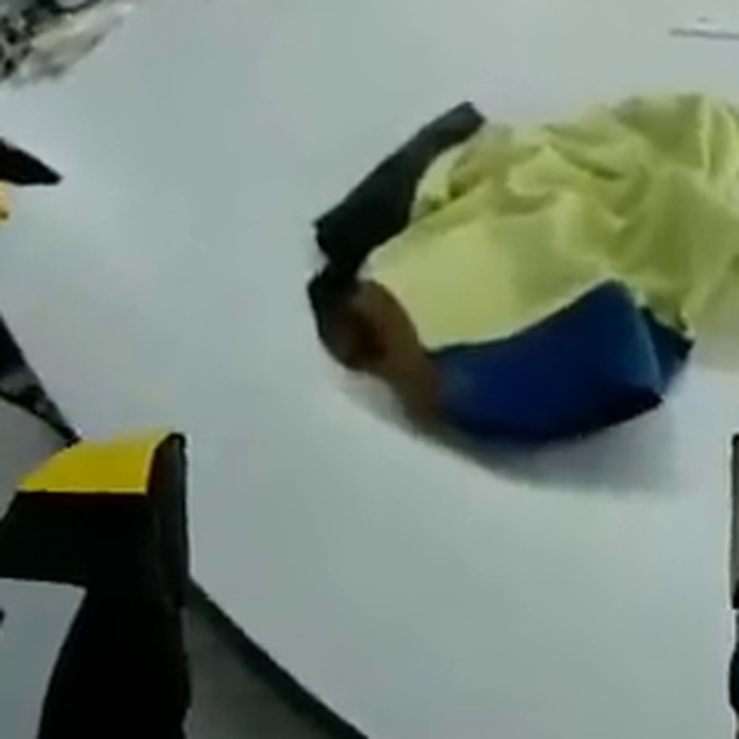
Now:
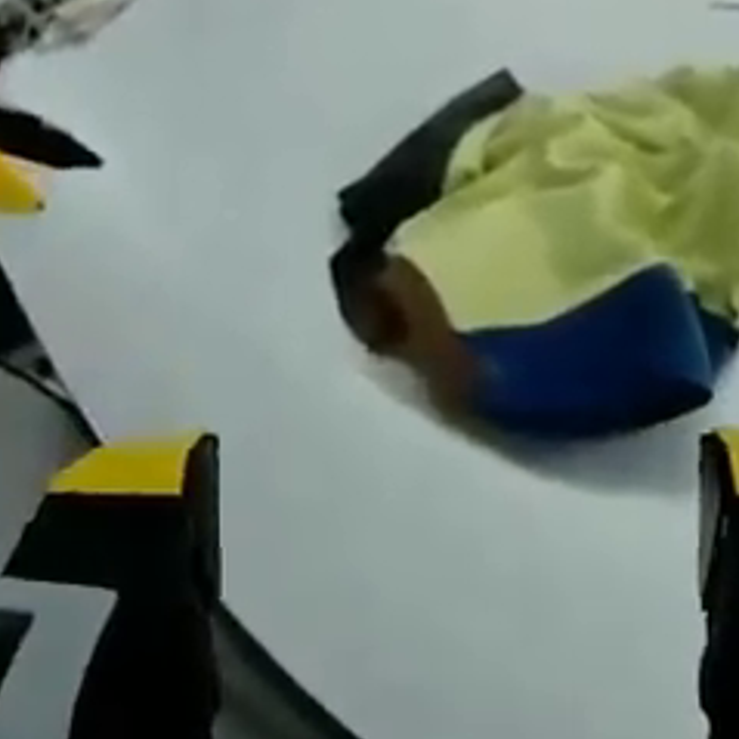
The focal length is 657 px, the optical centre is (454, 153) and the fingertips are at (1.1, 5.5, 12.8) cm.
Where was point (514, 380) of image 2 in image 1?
[480, 391]
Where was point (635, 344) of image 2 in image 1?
[590, 356]
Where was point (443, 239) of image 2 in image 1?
[412, 263]
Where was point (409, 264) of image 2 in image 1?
[381, 288]
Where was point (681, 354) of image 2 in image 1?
[632, 363]
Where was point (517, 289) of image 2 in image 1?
[482, 308]
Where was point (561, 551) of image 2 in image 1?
[530, 548]
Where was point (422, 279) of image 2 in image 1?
[393, 301]
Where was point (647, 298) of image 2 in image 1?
[601, 313]
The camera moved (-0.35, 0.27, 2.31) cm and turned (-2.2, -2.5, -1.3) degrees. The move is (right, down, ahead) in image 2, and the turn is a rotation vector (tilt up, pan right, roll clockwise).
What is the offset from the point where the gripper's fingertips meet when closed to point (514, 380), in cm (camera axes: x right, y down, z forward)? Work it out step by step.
In image 1: (480, 391)
Lens distortion: too large to triangulate
Depth by eye: about 26.3 cm
Right of the camera: about 2.5 cm
Down from the camera: about 9.5 cm
From the fingertips = (right, down, depth) - fingertips = (2.5, 9.5, 26.3) - (1.1, 5.5, 12.8) = (1.4, 4.0, 13.5) cm
Would the fingertips close on that exact spot? no
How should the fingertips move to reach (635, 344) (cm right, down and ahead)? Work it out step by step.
In image 1: (590, 356)
Lens distortion: too large to triangulate
Depth by eye: about 24.8 cm
Right of the camera: about 7.2 cm
Down from the camera: about 7.7 cm
From the fingertips = (right, down, depth) - fingertips = (7.2, 7.7, 24.8) - (1.1, 5.5, 12.8) = (6.1, 2.2, 12.0) cm
Would the fingertips close on that exact spot? no
